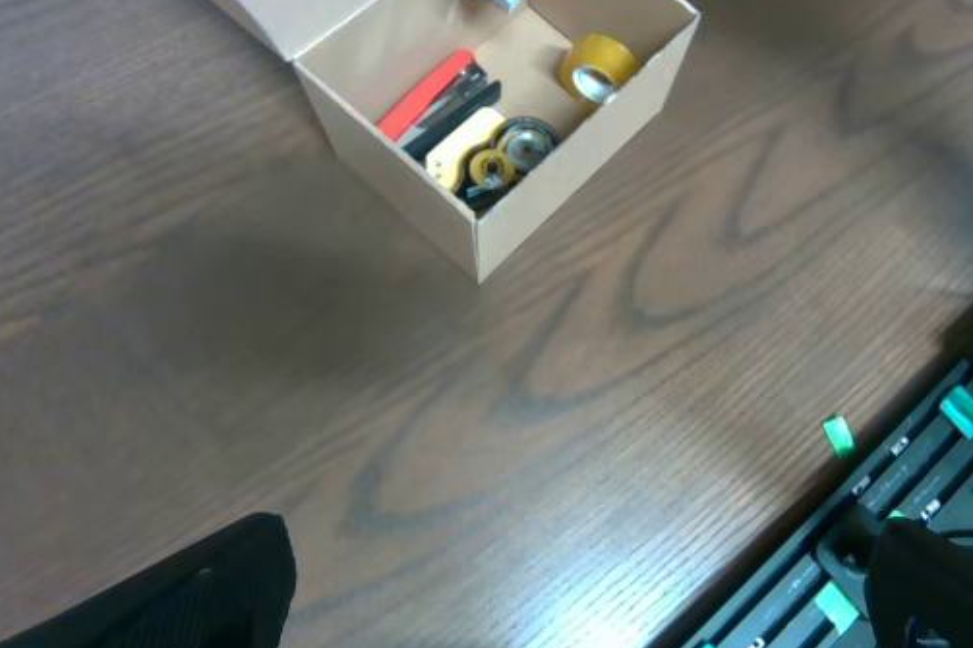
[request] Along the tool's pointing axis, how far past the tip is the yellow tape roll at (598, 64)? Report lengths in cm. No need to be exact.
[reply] Estimated 37 centimetres.
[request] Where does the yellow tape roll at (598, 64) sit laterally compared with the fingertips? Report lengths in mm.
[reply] About 15 millimetres right.
